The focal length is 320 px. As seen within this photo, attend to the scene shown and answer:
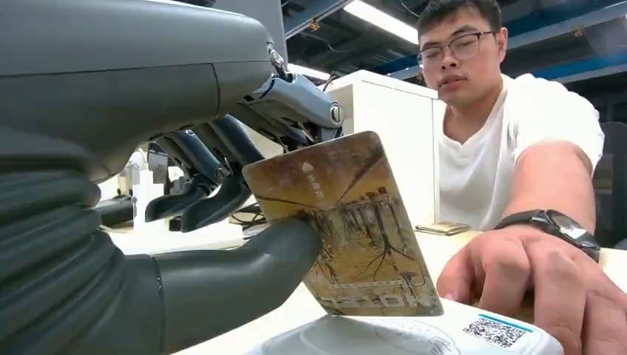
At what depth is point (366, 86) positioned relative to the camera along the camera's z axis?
1.596 feet

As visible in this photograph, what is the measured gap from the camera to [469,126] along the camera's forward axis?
2.122 ft

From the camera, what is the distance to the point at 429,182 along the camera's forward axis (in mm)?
570

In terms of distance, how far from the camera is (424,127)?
56.8cm

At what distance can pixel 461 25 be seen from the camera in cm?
55.5

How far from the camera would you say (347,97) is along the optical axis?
48.2 centimetres

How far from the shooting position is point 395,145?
1.722 ft

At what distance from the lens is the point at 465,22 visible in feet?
1.811
